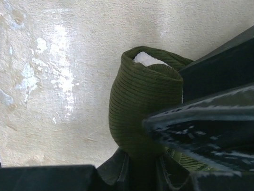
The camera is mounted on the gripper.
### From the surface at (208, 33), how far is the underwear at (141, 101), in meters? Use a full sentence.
The Euclidean distance from the surface at (208, 33) to the underwear at (141, 101) measures 0.068 meters.

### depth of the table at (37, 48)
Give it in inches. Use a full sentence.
The depth of the table at (37, 48) is 5.3 inches.

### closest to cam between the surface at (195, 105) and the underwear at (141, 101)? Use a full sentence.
Between the surface at (195, 105) and the underwear at (141, 101), the lens is nearest to the surface at (195, 105).

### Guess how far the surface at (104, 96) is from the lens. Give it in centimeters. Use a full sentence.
In camera coordinates, the surface at (104, 96) has a depth of 14.4 centimeters.

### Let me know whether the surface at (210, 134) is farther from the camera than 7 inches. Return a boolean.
False

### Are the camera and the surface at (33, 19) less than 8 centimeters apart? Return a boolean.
False

